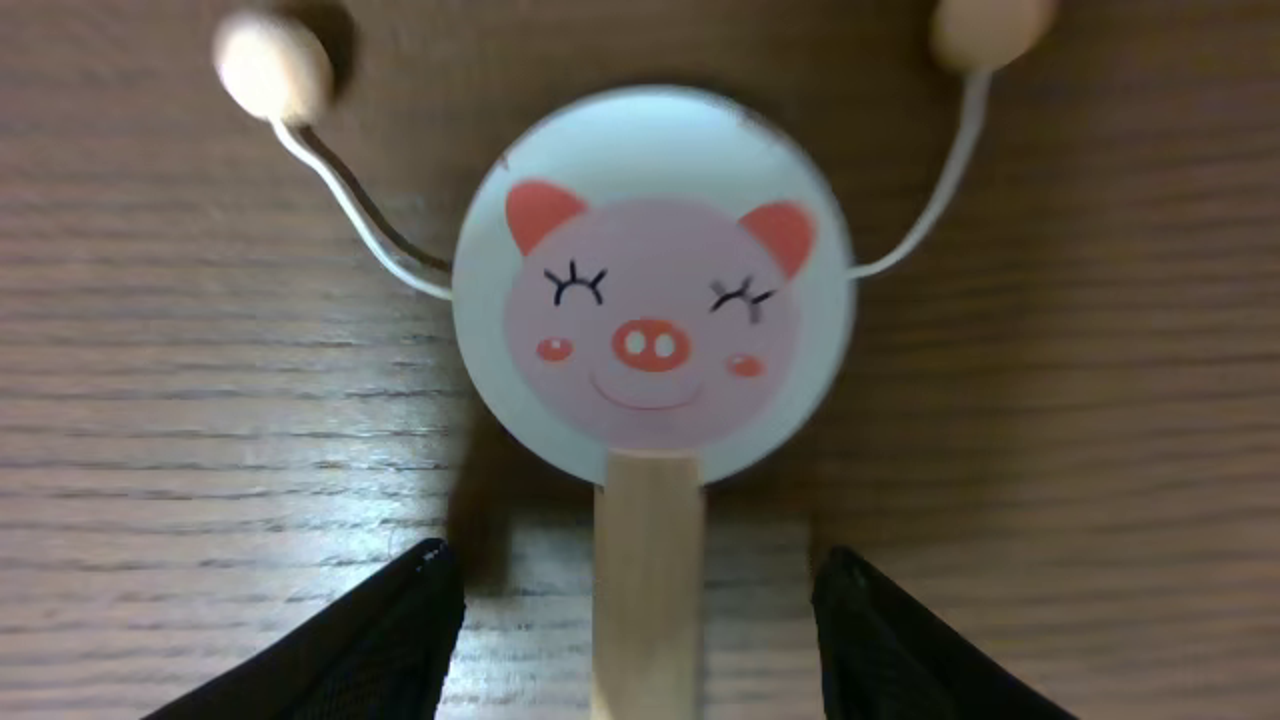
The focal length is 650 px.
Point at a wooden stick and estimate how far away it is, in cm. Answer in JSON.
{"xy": [651, 511], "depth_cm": 8.5}
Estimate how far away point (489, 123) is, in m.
0.085
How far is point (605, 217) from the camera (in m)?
0.081
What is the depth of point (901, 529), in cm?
9.8
